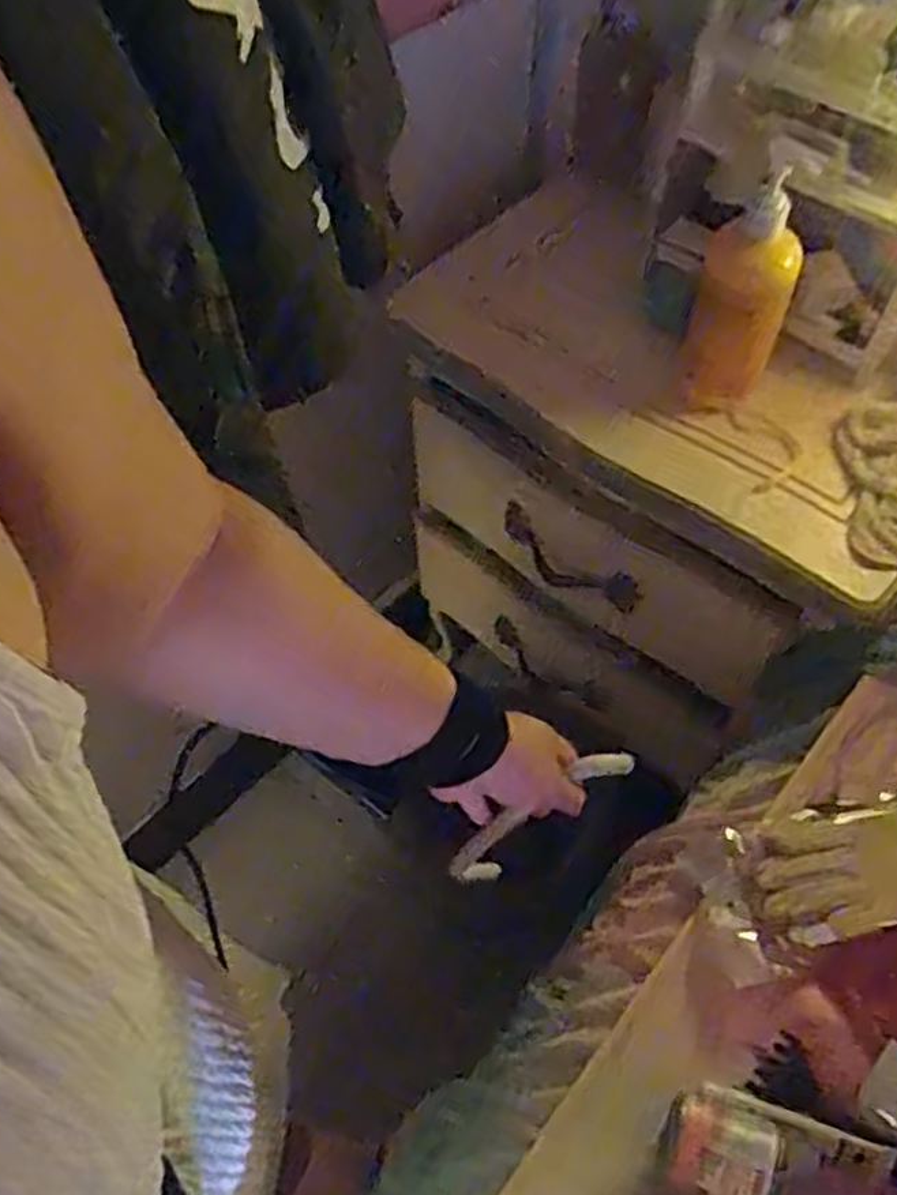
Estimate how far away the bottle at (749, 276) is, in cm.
72.9
